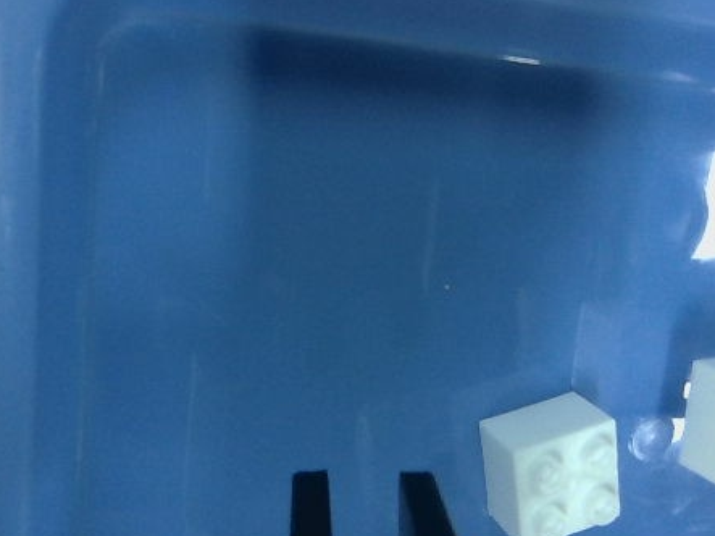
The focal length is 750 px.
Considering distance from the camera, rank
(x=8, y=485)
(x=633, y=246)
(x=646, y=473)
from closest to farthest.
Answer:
(x=8, y=485) < (x=633, y=246) < (x=646, y=473)

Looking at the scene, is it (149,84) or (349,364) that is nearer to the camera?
(149,84)

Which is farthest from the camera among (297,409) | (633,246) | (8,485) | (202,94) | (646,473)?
(646,473)

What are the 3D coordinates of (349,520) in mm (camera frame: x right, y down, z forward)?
(-2, 71, 213)

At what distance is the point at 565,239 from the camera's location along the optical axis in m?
0.214

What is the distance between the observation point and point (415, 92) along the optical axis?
0.615ft

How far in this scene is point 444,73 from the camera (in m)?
0.189

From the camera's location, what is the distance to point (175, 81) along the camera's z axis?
166 millimetres

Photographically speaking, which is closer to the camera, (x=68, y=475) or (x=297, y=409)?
(x=68, y=475)

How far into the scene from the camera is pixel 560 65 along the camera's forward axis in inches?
7.82

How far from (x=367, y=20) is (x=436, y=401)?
10.5cm

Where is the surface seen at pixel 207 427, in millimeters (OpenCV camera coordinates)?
(-39, 41, 191)

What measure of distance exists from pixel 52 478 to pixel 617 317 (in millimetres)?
161

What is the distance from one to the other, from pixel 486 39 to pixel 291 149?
0.180 ft

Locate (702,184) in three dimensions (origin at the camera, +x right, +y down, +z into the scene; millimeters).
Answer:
(101, -24, 226)

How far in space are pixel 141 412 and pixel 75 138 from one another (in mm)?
70

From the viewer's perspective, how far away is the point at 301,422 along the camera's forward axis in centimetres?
20.0

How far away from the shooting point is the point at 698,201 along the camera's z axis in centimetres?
22.7

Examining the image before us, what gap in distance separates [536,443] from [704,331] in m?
0.074

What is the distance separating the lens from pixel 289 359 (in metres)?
0.194

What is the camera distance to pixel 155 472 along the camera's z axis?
0.189 metres

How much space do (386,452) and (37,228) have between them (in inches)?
4.61

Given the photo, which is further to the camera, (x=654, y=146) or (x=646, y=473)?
(x=646, y=473)
